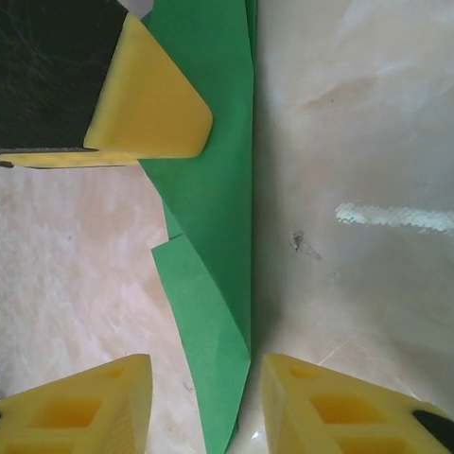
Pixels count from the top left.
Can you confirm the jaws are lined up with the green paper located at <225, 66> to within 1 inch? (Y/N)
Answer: N
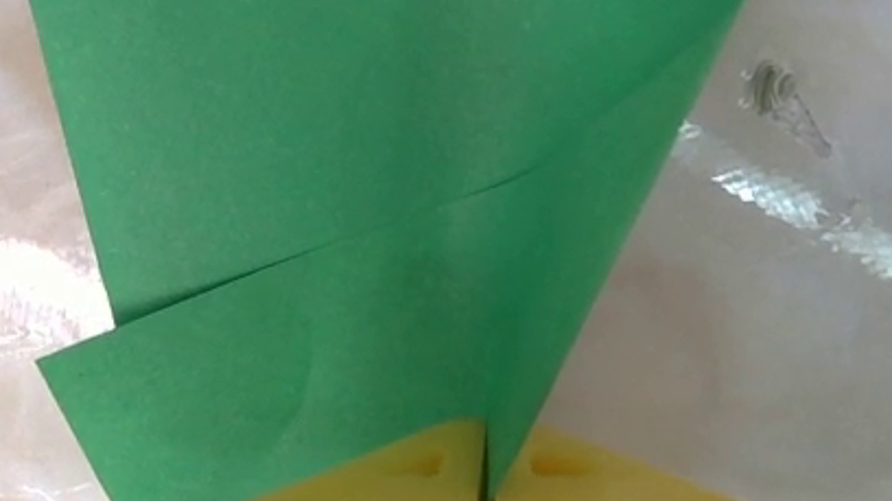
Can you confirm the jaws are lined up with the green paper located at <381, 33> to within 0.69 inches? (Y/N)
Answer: N
